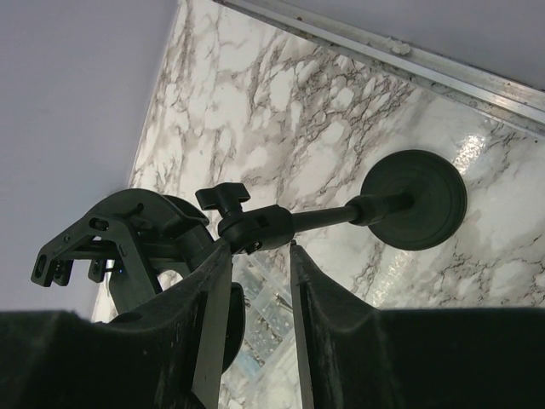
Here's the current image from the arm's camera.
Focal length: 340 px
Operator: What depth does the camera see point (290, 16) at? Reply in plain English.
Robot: Roughly 45.5 cm from the viewpoint.
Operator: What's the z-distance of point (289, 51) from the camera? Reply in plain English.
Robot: 44.9 cm.
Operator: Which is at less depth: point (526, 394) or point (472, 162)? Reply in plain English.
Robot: Should be point (526, 394).
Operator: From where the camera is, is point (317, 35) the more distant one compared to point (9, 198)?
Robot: no
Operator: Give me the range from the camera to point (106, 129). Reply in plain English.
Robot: It's roughly 62.1 cm from the lens.
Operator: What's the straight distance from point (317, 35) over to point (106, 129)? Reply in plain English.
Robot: Just about 42.4 cm.
